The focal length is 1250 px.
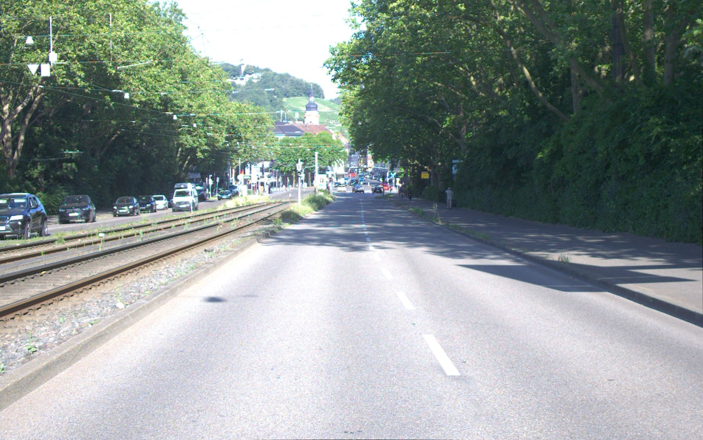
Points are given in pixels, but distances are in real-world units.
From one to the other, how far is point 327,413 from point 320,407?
41 cm

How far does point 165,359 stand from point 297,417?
3.20 m

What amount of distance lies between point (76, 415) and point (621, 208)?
3328 centimetres

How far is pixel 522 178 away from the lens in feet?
225

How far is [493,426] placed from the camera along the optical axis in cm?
830

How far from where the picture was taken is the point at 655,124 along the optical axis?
37.4 metres

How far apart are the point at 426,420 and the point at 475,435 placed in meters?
0.58

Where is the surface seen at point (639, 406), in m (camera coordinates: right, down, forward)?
(2.11, 1.38, 9.12)

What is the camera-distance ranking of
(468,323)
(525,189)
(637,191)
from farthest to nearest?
(525,189), (637,191), (468,323)

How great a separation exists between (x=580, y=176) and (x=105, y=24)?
127 ft

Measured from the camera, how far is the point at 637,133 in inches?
1533

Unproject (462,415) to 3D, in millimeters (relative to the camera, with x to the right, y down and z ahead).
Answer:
(779, 1364, 8641)

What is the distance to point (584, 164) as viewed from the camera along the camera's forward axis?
4616cm

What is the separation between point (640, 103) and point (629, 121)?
16.9 ft

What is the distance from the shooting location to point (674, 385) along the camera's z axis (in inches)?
400

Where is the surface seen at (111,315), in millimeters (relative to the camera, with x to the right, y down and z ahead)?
(-2673, 1118, 14121)

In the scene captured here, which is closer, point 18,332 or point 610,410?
point 610,410

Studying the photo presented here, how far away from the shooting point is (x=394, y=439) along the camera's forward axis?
25.4 feet

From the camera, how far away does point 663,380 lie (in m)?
10.4

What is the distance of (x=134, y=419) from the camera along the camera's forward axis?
8.31 meters

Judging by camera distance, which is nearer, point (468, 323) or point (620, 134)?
point (468, 323)

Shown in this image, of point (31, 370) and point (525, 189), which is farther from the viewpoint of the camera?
point (525, 189)

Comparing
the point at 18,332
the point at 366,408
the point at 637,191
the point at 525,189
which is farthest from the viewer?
the point at 525,189
